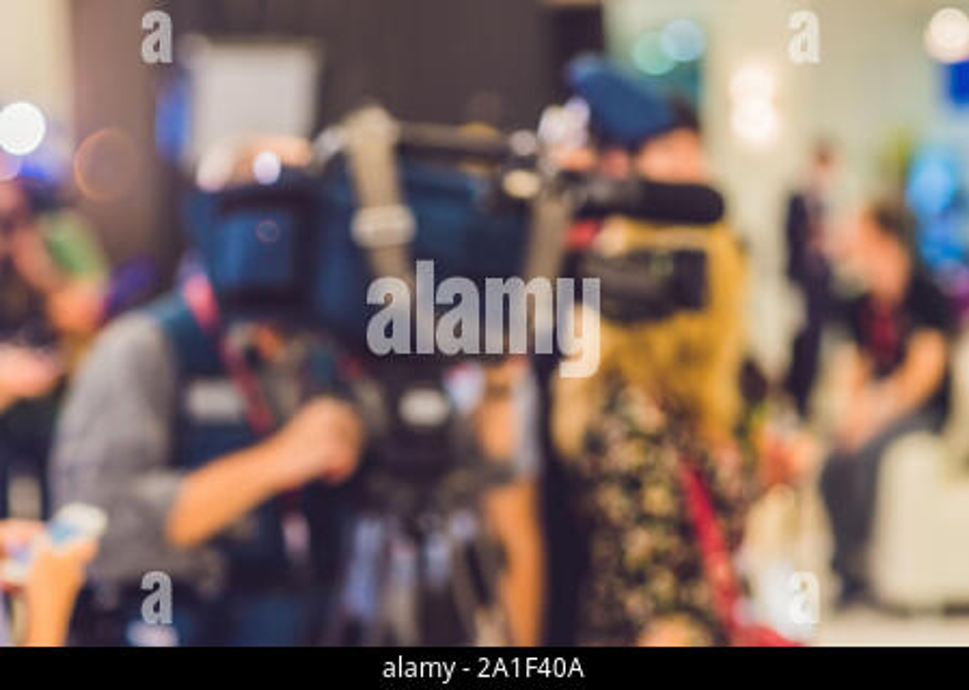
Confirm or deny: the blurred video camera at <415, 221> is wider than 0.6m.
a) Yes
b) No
b
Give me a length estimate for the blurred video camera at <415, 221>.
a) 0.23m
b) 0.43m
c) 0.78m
c
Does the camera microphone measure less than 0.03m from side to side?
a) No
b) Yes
a
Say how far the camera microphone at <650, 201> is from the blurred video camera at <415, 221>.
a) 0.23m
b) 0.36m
b
